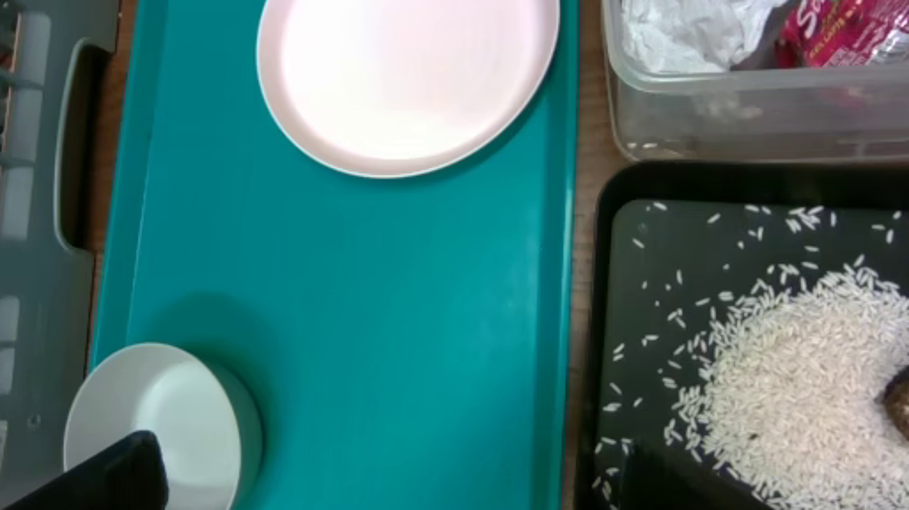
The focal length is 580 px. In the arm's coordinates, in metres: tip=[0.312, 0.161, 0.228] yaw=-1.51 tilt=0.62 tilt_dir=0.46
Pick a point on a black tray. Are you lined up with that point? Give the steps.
Black tray: at (865, 192)
Spot straight below the gripper: (504, 373)
Gap right in the picture ≈ 0.174 m
Gap up in the picture ≈ 0.090 m
Picture right, in the arm's axes = (cos(yaw), sin(yaw)) = (cos(-1.51), sin(-1.51)) = (0.061, -0.998)
Picture up, in the arm's axes = (-sin(yaw), cos(yaw)) = (0.998, 0.061)
Move = gap right × picture right + gap up × picture up = 0.174 × (0.061, -0.998) + 0.090 × (0.998, 0.061) = (0.100, -0.168) m
New position = tip + move = (0.312, 0.161) + (0.100, -0.168) = (0.412, -0.007) m
Length of the move = √(0.100² + (-0.168)²) = 0.196 m
Lined up (within 0.02 m)? 0.196 ≥ 0.02, so no
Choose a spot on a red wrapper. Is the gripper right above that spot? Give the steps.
Red wrapper: at (862, 20)
Spot straight below the gripper: (504, 373)
Gap right in the picture ≈ 0.176 m
Gap up in the picture ≈ 0.172 m
Picture right, in the arm's axes = (cos(yaw), sin(yaw)) = (cos(-1.51), sin(-1.51)) = (0.061, -0.998)
Picture up, in the arm's axes = (-sin(yaw), cos(yaw)) = (0.998, 0.061)
Move = gap right × picture right + gap up × picture up = 0.176 × (0.061, -0.998) + 0.172 × (0.998, 0.061) = (0.182, -0.165) m
New position = tip + move = (0.312, 0.161) + (0.182, -0.165) = (0.494, -0.004) m
Length of the move = √(0.182² + (-0.165)²) = 0.246 m
Lined up (within 0.02 m)? 0.246 ≥ 0.02, so no
